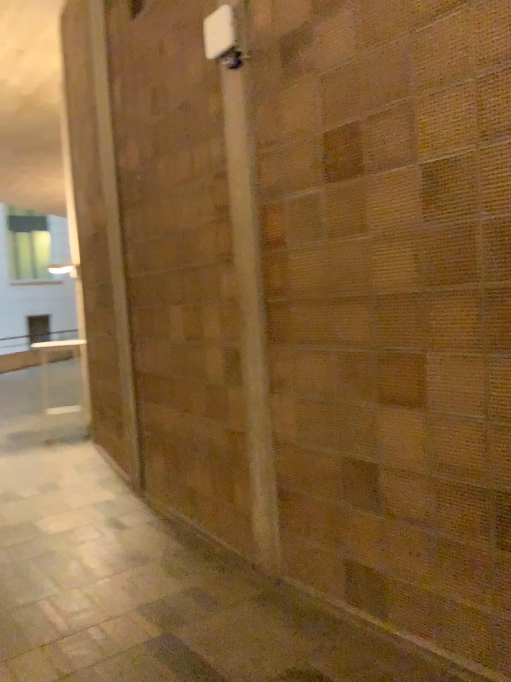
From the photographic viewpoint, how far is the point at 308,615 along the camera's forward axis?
2.82 m

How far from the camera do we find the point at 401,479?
2.47 metres

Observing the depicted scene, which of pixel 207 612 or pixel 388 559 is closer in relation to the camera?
pixel 388 559

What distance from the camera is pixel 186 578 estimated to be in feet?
10.8

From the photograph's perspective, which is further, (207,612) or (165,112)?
(165,112)

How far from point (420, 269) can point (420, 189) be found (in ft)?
1.03

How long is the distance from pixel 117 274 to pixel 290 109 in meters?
2.46

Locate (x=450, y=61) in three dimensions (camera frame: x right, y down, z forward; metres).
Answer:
(0.72, -1.03, 2.12)

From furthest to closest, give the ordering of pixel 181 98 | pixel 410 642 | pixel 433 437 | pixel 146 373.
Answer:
pixel 146 373, pixel 181 98, pixel 410 642, pixel 433 437

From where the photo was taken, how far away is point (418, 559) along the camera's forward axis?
8.00 ft

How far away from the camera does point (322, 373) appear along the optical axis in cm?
277

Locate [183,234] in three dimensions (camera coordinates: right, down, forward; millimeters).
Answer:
(-469, -671, 3688)

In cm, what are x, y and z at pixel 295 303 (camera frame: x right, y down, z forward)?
(19, -18, 286)

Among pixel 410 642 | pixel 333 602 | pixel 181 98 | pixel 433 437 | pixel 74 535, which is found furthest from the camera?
pixel 74 535

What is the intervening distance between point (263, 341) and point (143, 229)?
166 centimetres

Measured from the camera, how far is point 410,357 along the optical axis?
2.38m

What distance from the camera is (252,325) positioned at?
3.07m

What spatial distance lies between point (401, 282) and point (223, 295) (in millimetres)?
1236

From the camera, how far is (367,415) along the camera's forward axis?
258cm

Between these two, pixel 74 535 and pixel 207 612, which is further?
pixel 74 535

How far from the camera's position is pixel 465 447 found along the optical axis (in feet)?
7.31

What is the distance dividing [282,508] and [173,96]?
2.60 m

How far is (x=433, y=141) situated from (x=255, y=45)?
121 centimetres
